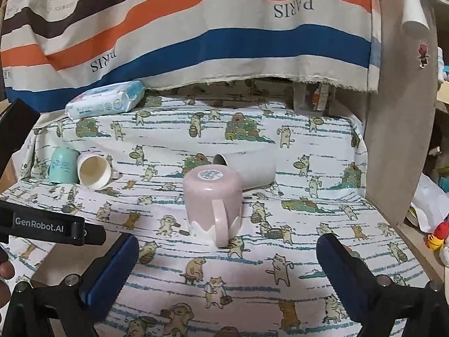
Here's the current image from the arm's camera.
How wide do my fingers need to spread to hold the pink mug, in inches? 3.0 inches
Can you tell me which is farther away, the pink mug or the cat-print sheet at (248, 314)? the pink mug
